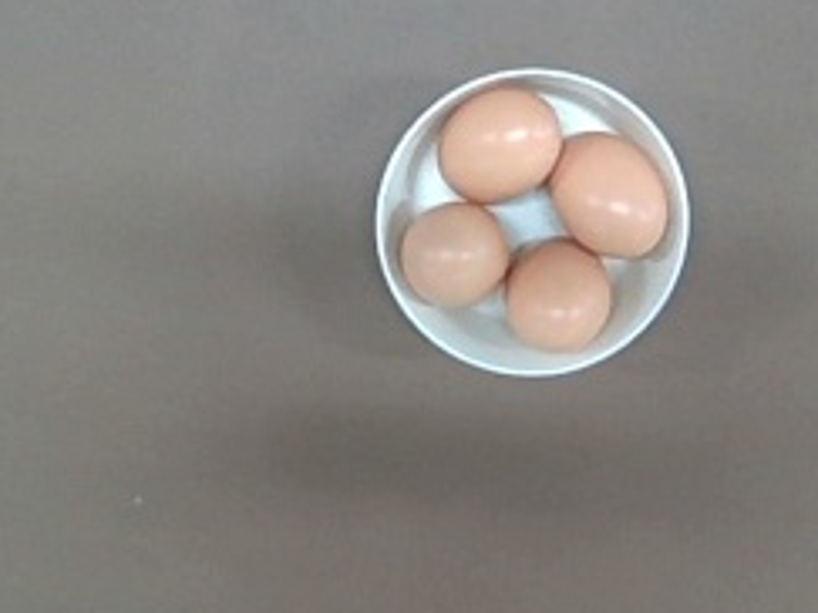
To fill a windowsill from end to end, which would you need a greater number of, the egg at pixel x=499, y=139 or the white bowl at pixel x=479, y=338? -> The egg.
If a list named the white bowl at pixel x=479, y=338 as the compact one and the egg at pixel x=499, y=139 as the bulky one, would the list contain an error? -> Yes.
